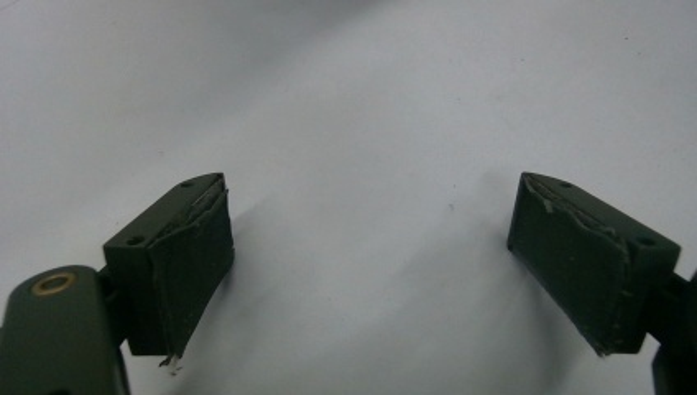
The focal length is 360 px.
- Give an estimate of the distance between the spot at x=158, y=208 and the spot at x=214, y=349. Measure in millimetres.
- About 41mm.
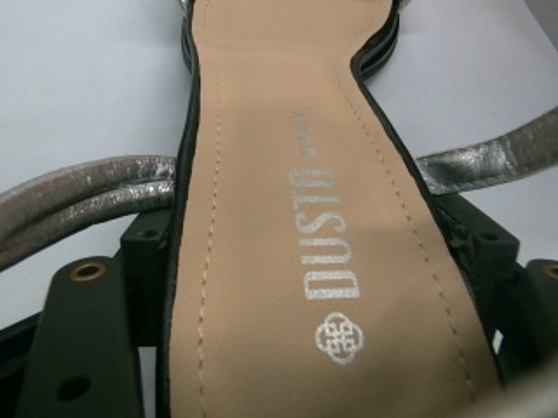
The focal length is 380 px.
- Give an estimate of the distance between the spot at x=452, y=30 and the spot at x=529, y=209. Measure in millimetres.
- About 90mm.
